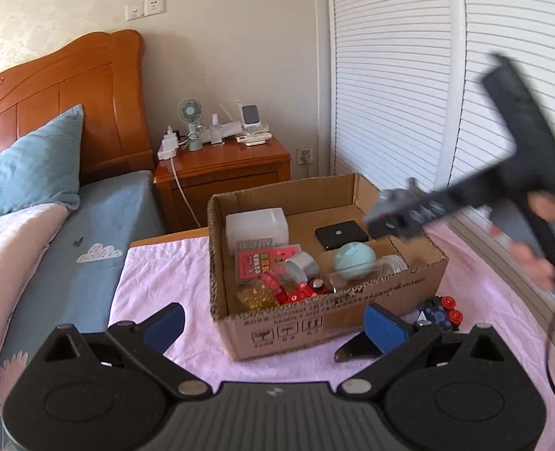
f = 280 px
Looking through the camera, the spot at (x=253, y=125) is about 1020 millimeters away.
The depth of the spot at (x=236, y=130) minus the depth of the spot at (x=114, y=357) comes out to 1025 millimeters.
Between the spot at (x=317, y=74) and the spot at (x=98, y=68), the distance is 968 millimeters.
From where the picture was taken, the spot at (x=317, y=74) is about 1178 millimeters away.
